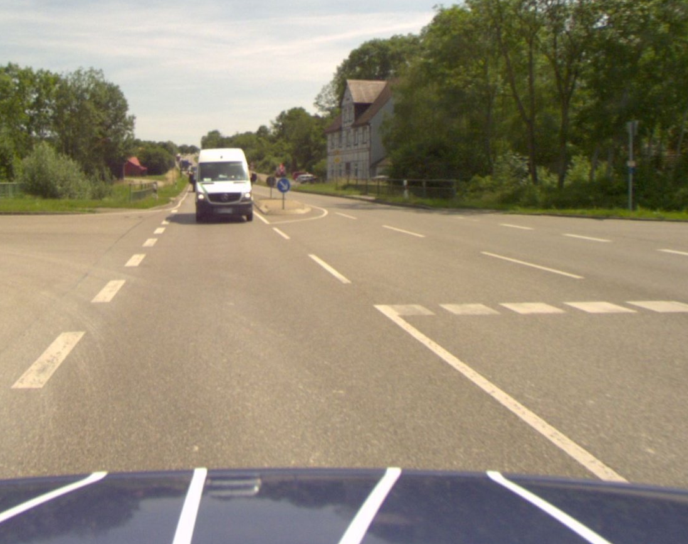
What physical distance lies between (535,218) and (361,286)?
15.2m

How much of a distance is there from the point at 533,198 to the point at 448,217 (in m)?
6.58

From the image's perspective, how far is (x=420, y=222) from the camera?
1997 centimetres

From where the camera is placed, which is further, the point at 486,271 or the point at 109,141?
the point at 109,141

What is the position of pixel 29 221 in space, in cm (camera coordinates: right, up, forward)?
(-1156, 168, 1899)

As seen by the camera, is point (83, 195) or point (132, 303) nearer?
point (132, 303)

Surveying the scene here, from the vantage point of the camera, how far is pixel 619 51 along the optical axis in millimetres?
31739

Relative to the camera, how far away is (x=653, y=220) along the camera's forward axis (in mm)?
22098

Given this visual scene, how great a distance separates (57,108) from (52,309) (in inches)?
2238

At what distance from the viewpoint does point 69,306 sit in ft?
23.5

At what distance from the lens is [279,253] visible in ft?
40.6

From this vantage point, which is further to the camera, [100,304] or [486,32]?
[486,32]

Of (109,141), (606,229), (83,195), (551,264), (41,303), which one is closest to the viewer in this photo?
(41,303)

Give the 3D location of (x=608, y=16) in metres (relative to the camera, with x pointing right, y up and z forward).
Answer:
(11.25, 11.45, 27.60)

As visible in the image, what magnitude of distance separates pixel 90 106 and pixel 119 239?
41.2m

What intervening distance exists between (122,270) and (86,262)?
4.64 ft

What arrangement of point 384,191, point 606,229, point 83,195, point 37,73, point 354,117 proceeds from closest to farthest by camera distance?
point 606,229 → point 83,195 → point 384,191 → point 37,73 → point 354,117

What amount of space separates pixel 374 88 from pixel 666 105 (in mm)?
49423

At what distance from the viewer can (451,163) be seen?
36.5 meters

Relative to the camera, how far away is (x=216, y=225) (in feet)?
60.8

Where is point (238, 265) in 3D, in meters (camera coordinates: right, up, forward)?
(-2.06, 0.11, 10.71)

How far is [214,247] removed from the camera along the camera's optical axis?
13.3 meters

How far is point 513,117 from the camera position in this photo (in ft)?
150
